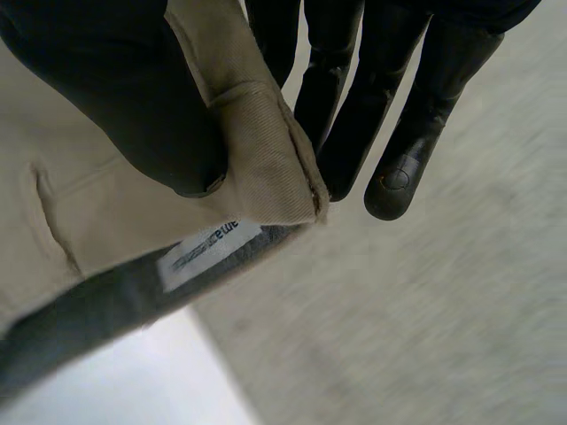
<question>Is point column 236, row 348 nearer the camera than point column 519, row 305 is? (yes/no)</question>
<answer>no</answer>
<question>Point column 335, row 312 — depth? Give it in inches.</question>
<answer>23.7 inches</answer>
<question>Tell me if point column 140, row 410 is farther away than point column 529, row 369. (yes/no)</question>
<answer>no</answer>
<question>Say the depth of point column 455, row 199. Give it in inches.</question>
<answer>22.5 inches</answer>
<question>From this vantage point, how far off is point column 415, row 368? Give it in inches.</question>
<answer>21.7 inches</answer>
